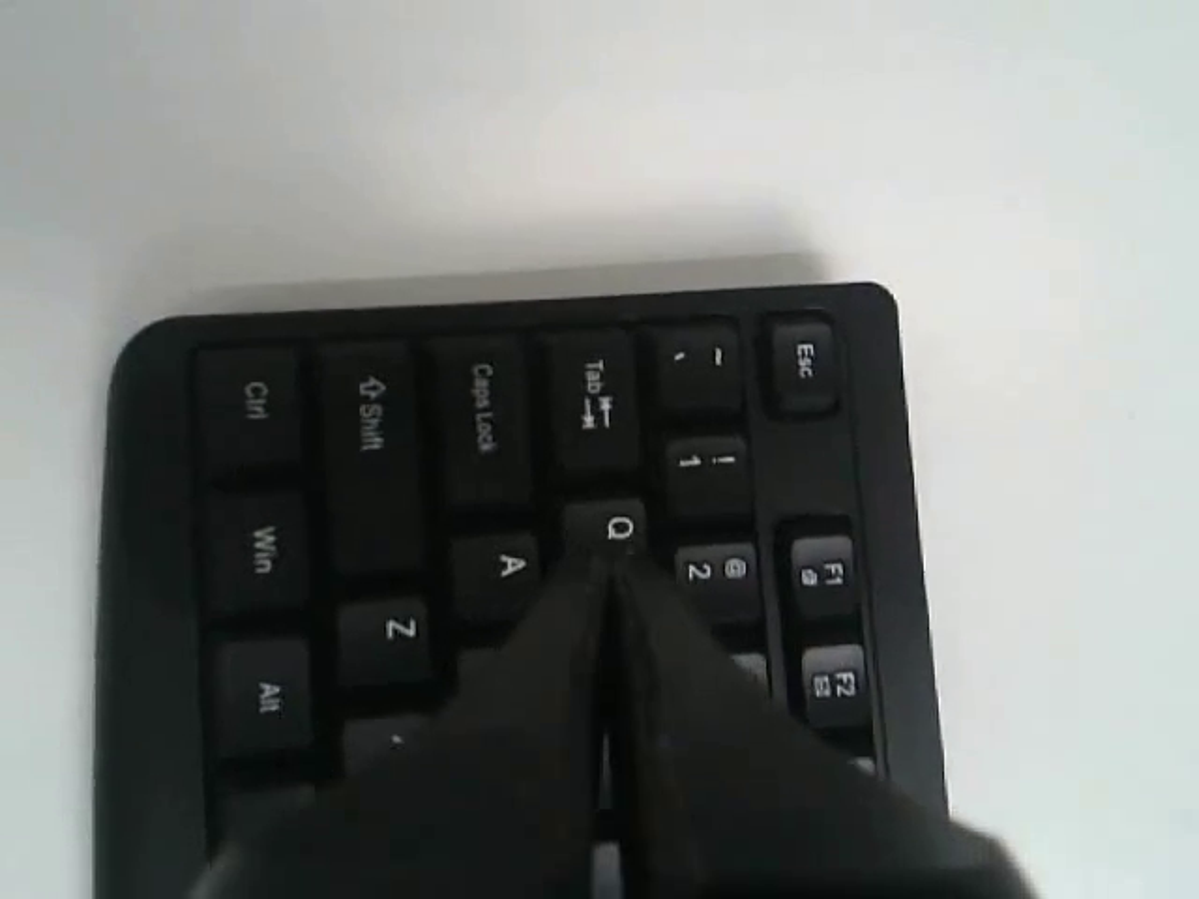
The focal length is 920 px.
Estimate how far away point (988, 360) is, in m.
0.188
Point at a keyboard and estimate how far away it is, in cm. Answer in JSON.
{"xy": [347, 495], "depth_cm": 15.4}
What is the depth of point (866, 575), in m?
0.164
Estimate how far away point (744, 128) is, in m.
0.186
